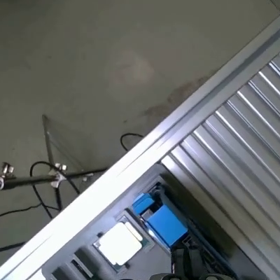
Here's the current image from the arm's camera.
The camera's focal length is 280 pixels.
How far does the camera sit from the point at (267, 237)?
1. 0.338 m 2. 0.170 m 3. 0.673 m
1
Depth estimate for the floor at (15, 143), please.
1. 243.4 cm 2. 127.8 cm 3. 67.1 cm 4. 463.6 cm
2
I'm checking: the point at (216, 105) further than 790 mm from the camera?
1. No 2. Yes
1
